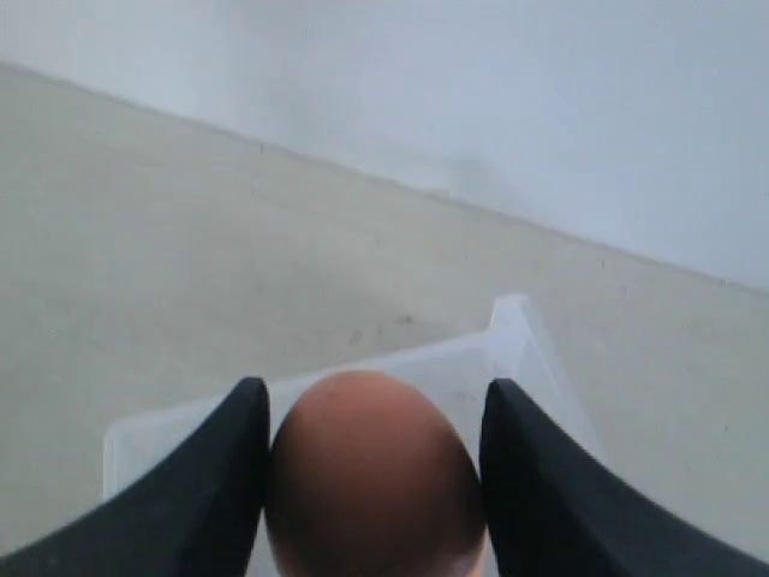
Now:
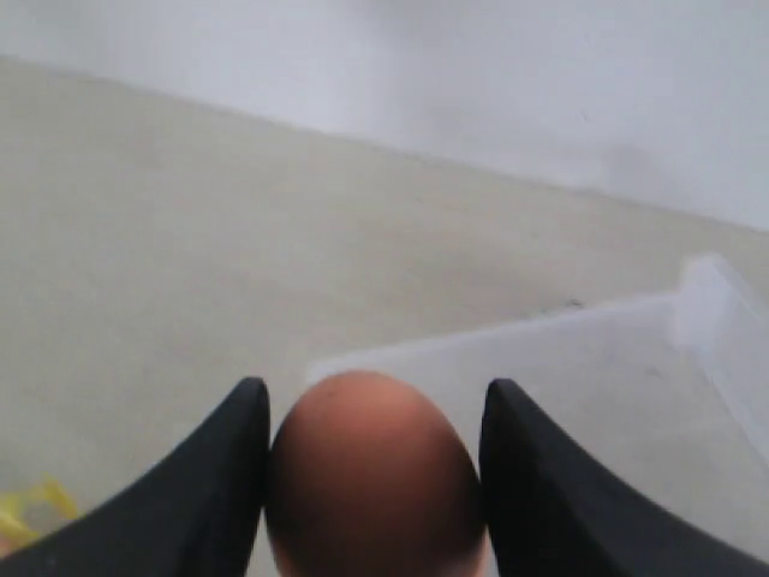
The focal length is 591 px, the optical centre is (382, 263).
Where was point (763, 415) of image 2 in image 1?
hidden
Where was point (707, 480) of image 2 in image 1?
hidden
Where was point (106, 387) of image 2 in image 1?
out of view
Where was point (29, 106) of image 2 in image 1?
out of view
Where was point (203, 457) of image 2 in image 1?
on the gripper
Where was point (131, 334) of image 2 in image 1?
out of view
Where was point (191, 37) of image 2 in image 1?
out of view
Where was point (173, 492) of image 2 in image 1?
on the gripper
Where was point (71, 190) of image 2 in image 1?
out of view
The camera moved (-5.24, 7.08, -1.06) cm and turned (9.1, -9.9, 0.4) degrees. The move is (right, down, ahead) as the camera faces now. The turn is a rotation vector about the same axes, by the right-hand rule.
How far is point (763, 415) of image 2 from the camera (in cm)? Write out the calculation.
Match in image 1: hidden, so can't triangulate
Estimated depth ≈ 33.9 cm
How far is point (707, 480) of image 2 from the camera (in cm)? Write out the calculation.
Match in image 1: hidden, so can't triangulate
Estimated depth ≈ 31.8 cm
